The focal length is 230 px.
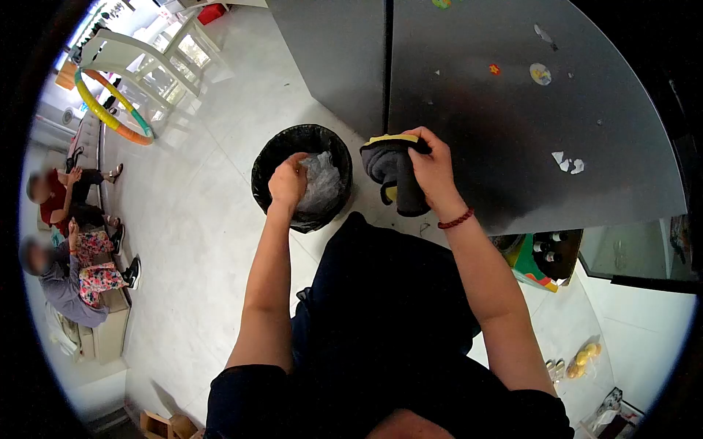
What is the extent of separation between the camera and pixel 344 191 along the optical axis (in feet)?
1.742

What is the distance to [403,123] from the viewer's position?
56.9 centimetres

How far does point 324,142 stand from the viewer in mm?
557

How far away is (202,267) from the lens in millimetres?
854

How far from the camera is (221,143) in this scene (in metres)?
0.892

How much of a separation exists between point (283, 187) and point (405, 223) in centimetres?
49.7

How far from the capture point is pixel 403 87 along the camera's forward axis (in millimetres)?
517

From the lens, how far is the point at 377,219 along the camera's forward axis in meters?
0.804

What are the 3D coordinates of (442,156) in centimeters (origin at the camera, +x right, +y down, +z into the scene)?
(11.3, -9.0, 29.5)

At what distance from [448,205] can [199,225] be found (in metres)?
1.047

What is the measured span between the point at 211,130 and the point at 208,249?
0.617m

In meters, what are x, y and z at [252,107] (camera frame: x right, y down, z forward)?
(-0.532, -0.554, 0.911)

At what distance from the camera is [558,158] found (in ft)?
0.620

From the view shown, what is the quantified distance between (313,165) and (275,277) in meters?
0.347

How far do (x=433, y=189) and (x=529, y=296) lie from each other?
2.913 ft

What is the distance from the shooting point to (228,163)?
2.836ft

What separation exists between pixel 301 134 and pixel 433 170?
0.395m

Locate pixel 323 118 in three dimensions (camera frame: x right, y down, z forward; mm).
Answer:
(-150, -409, 831)
